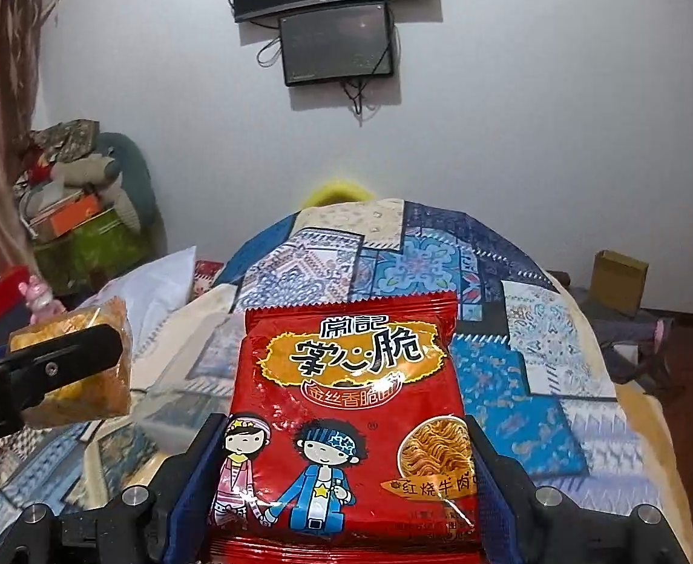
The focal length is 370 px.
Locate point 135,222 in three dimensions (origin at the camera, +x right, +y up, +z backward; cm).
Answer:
(-93.9, 29.2, -148.5)

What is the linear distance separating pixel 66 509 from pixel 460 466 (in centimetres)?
38.6

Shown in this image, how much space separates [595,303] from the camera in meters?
1.126

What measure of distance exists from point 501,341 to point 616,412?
0.607 feet

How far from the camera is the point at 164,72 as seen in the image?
4.359 ft

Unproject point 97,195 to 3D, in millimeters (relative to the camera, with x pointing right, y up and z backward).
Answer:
(-1110, 425, -1394)

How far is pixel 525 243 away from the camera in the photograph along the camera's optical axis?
4.502 ft

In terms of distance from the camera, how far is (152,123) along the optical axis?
4.754 feet

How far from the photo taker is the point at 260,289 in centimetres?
56.4

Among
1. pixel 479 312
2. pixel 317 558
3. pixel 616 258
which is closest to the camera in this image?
pixel 317 558

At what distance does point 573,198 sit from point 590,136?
26.0 cm

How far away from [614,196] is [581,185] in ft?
0.520

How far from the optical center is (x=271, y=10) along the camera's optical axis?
1.076 meters

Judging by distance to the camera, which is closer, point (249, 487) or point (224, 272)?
point (249, 487)

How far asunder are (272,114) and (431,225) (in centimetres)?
99.9

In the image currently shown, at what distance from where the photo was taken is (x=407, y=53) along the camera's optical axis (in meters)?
1.146

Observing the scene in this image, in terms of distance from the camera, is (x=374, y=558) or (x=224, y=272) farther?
(x=224, y=272)

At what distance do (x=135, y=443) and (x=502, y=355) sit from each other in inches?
16.58

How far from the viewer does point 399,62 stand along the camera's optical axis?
45.98 inches

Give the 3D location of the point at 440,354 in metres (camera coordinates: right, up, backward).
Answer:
(0.032, -0.024, -0.123)

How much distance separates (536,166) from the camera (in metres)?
1.225

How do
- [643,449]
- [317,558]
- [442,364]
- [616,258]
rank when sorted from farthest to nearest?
[616,258] → [643,449] → [442,364] → [317,558]

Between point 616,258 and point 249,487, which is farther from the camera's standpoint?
point 616,258
